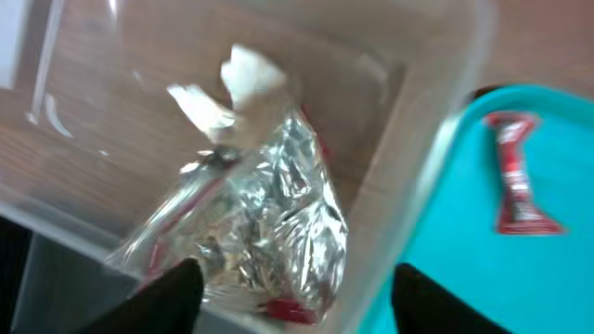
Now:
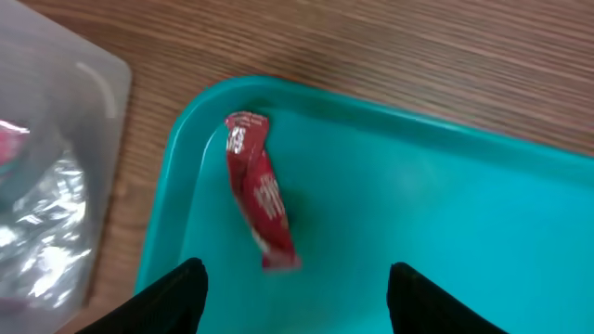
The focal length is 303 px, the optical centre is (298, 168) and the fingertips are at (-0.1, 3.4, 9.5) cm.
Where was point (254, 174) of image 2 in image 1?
[516, 159]
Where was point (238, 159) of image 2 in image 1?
[505, 147]
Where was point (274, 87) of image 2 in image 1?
[536, 95]
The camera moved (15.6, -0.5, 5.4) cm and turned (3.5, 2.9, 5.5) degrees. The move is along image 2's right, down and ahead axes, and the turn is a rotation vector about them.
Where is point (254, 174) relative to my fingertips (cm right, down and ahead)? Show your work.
Same point in image 1: (516, 159)
Lens distortion: small
With the camera's turn undone = (516, 159) rotated by (-3.5, -2.9, -5.5) degrees = (492, 158)
Parallax in x = 492 - 254 = 238 px
Pixels from centre = 492 - 298 = 194 px
Depth = (focal length × move right - pixels from centre × move ahead) / parallax = (303 × 15.6 - 194 × 5.4) / 238 = (4726.8 - 1047.6) / 238 = 3679.2 / 238 = 15.5 cm
Right of the camera = (x - centre x) × depth / focal length = (254 - 298) × 15.5 / 303 = -2.3 cm
Down from the camera = (y - centre y) × depth / focal length = (174 - 168) × 15.5 / 303 = 0.3 cm
Offset = (right, down, depth) - fingertips = (-2.3, 0.3, 15.5) - (-0.1, 3.4, 9.5) = (-2.2, -3.1, 6.0) cm
Would closing now pinch that exact spot? no
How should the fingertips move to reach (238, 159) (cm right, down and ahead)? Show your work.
Same point in image 1: (505, 147)
Lens distortion: small
With the camera's turn undone = (505, 147) rotated by (-3.5, -2.9, -5.5) degrees = (481, 148)
Parallax in x = 481 - 238 = 243 px
Pixels from centre = 481 - 298 = 183 px
Depth = (focal length × move right - pixels from centre × move ahead) / parallax = (303 × 15.6 - 183 × 5.4) / 243 = (4726.8 - 988.2) / 243 = 3738.6 / 243 = 15.4 cm
Right of the camera = (x - centre x) × depth / focal length = (238 - 298) × 15.4 / 303 = -3.0 cm
Down from the camera = (y - centre y) × depth / focal length = (159 - 168) × 15.4 / 303 = -0.5 cm
Offset = (right, down, depth) - fingertips = (-3.0, -0.5, 15.4) - (-0.1, 3.4, 9.5) = (-2.9, -3.9, 5.9) cm
Would closing now pinch that exact spot? no
